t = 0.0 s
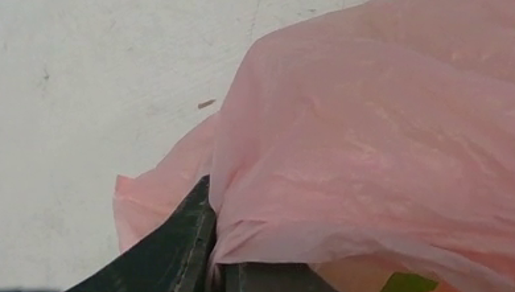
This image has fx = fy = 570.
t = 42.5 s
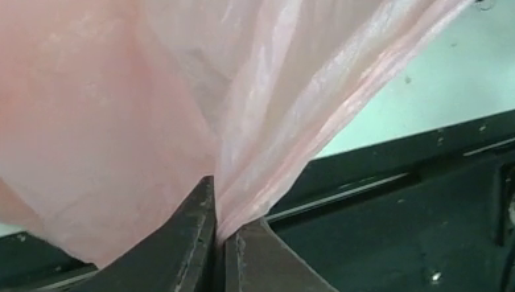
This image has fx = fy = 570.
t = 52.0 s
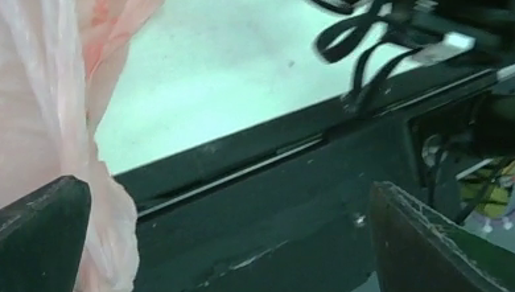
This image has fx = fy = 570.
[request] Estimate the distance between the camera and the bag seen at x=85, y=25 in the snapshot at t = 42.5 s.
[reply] 8.9 inches, roughly.
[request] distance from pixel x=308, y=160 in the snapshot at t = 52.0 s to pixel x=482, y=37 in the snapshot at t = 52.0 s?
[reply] Straight line: 9.8 inches.
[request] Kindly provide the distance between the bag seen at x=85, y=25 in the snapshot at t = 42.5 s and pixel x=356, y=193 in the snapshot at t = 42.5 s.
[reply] They're about 8.3 inches apart.
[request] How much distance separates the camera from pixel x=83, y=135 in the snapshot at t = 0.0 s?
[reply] About 15.4 inches from the camera.
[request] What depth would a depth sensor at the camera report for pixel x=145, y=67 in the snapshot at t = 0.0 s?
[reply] Approximately 15.2 inches.
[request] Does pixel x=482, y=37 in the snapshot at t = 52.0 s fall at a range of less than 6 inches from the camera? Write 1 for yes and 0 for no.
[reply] 0
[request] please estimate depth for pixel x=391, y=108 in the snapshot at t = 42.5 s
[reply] Close to 14.5 inches.
